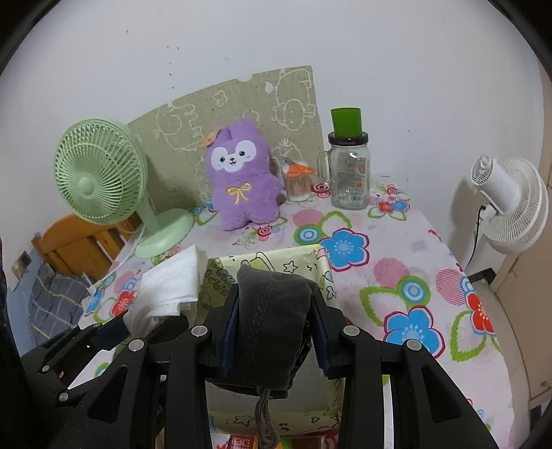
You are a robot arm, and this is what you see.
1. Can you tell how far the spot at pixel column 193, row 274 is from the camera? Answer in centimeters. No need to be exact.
14 cm
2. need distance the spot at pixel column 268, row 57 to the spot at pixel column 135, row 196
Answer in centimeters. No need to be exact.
38 cm
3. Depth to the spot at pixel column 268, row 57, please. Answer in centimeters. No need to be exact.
32 cm
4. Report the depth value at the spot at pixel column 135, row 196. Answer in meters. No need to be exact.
0.32 m
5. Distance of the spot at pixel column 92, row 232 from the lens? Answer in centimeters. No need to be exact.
56 cm
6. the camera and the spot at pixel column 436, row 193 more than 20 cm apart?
yes
